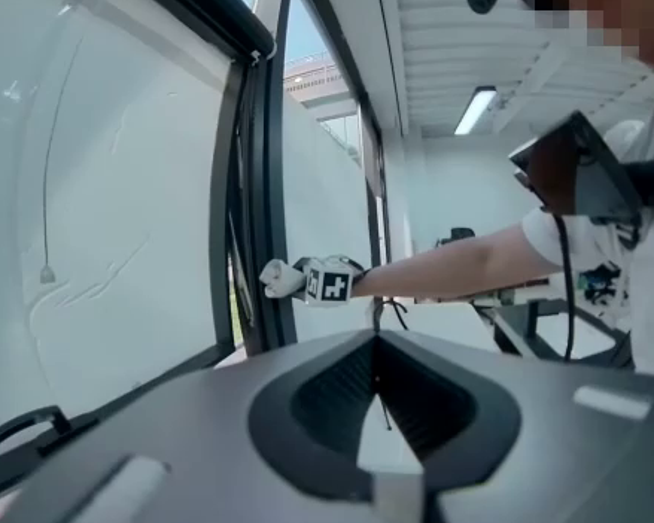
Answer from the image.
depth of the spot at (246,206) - 40 centimetres
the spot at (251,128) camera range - 38 centimetres
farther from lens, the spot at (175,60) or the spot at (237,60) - the spot at (237,60)
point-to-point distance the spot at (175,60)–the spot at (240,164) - 22 centimetres
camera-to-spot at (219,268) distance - 41 centimetres
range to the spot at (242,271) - 42 centimetres
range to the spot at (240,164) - 40 centimetres
